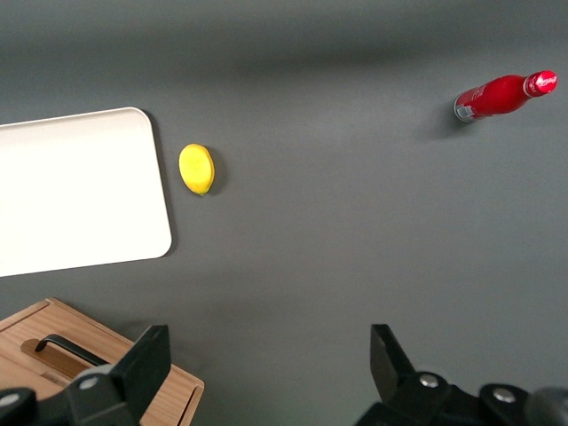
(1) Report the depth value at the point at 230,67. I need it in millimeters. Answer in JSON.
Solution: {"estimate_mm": 585}
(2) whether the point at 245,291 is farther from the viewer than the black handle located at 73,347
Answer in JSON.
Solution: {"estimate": true}
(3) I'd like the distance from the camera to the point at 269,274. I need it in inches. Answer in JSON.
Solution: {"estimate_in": 25.3}
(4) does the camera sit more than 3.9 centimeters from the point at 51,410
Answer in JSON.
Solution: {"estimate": true}
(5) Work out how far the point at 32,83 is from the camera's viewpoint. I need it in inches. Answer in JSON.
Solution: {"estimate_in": 23.1}
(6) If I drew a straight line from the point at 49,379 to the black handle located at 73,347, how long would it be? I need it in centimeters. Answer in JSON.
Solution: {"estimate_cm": 5.0}
